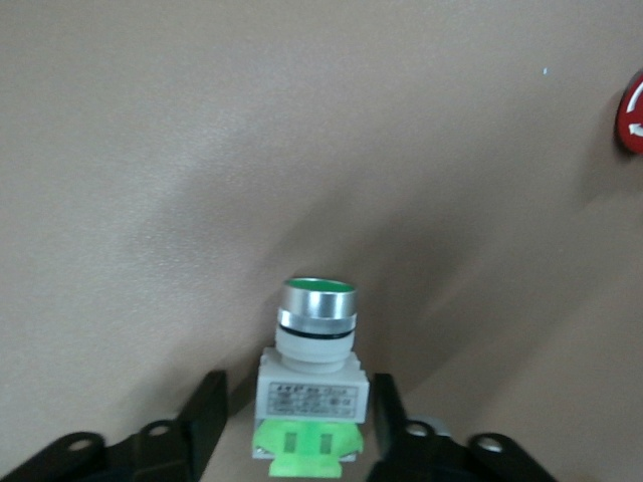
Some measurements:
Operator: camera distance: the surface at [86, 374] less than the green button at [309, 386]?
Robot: No
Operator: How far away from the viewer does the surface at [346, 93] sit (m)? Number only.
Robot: 0.150
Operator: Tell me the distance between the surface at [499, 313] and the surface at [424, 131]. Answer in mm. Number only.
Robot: 85
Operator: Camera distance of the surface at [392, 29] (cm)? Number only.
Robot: 15.0
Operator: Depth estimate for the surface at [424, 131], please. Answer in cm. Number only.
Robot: 15.5
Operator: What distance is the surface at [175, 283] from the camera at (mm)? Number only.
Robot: 152
